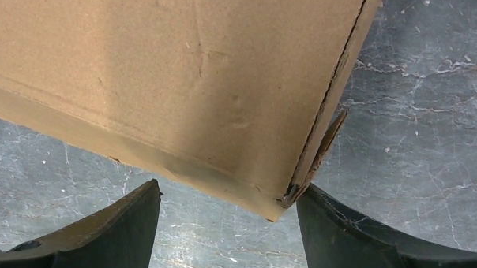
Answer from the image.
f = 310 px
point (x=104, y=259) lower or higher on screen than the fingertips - Lower.
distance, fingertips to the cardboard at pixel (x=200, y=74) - 6.1 cm.
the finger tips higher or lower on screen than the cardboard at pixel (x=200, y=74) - Lower.
